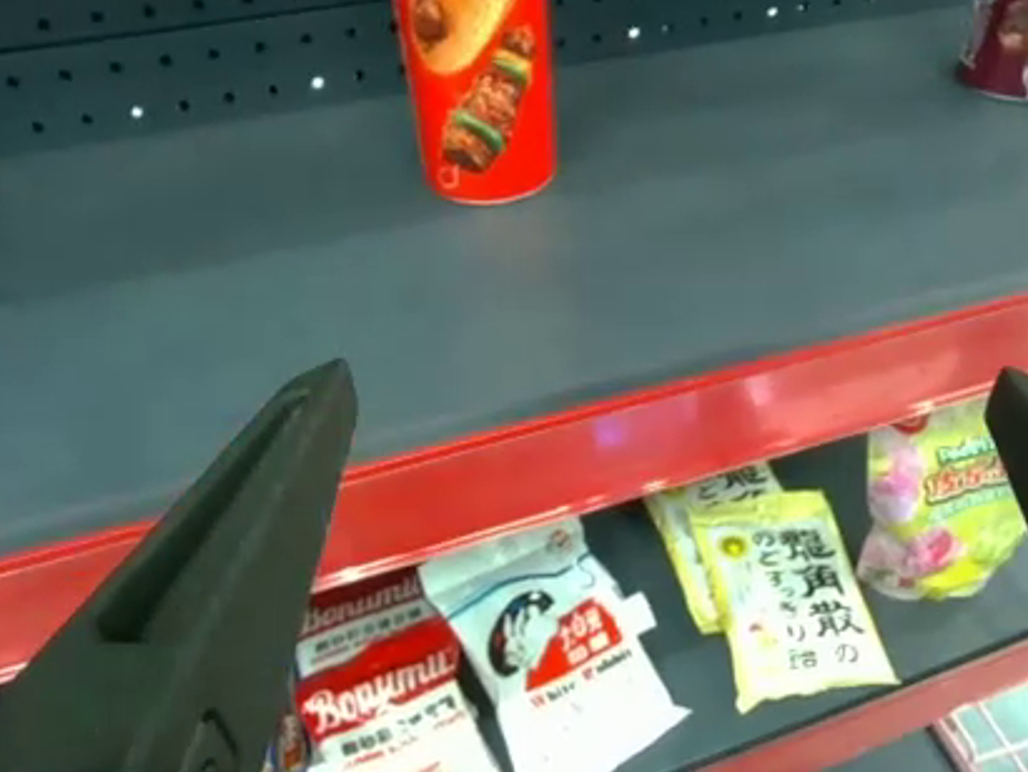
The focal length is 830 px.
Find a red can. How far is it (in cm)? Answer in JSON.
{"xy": [475, 11], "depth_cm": 33.9}
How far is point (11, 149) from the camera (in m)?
0.454
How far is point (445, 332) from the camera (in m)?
0.335
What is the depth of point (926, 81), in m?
0.506
